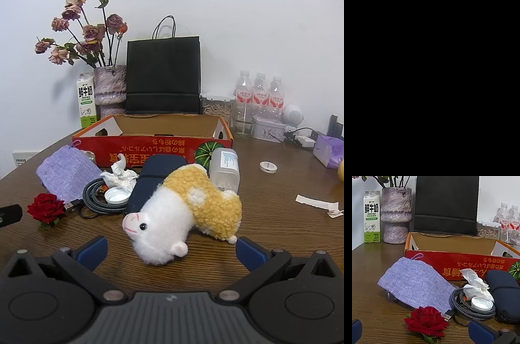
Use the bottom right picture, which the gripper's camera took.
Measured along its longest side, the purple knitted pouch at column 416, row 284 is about 0.137 m.
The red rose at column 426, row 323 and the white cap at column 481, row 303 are 0.122 m apart.
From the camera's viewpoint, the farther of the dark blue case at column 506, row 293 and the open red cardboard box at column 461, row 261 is the open red cardboard box.
